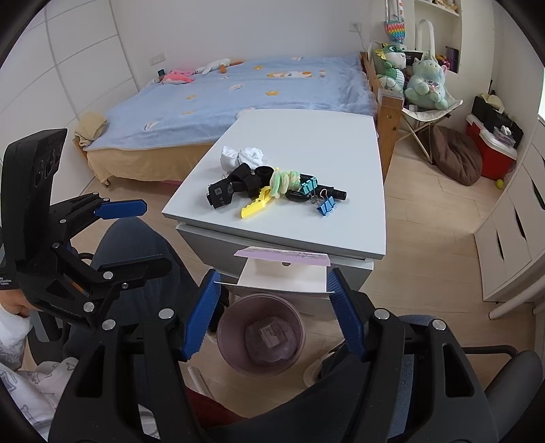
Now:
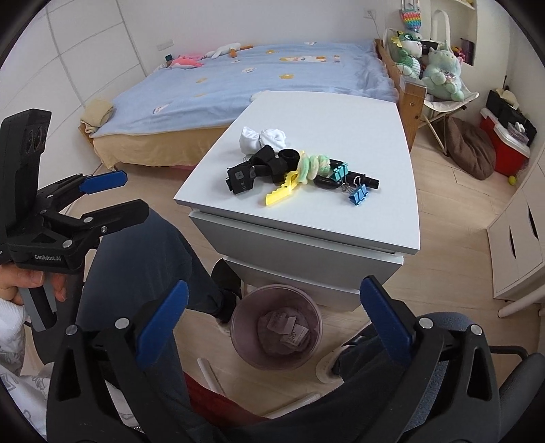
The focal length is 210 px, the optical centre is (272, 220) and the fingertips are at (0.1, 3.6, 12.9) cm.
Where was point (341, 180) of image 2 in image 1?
[310, 193]
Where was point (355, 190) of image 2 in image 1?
[323, 201]
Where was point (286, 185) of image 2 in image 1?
[260, 199]
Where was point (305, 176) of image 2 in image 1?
[276, 190]
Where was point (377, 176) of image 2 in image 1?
[345, 188]
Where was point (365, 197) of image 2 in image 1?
[333, 208]
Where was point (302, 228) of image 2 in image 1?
[275, 238]
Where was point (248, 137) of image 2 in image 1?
[228, 156]
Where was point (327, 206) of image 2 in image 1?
[297, 217]
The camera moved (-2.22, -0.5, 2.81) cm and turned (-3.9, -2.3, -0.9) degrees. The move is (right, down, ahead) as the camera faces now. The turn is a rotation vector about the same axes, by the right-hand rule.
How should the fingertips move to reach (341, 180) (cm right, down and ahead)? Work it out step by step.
Same point in image 1: (310, 193)
Lens distortion: too large to triangulate
Depth ≈ 25.1 cm
Right of the camera ≈ 8.6 cm
Down from the camera ≈ -5.0 cm
Offset = (right, down, depth) - fingertips = (8.6, -5.0, 25.1) - (0.1, 3.6, 12.9) = (8.5, -8.6, 12.2) cm
Between the fingers? no
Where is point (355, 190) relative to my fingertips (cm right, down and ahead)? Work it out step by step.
Same point in image 1: (323, 201)
Lens distortion: too large to triangulate
Depth ≈ 24.6 cm
Right of the camera ≈ 10.4 cm
Down from the camera ≈ -3.9 cm
Offset = (right, down, depth) - fingertips = (10.4, -3.9, 24.6) - (0.1, 3.6, 12.9) = (10.3, -7.5, 11.7) cm
Between the fingers? no
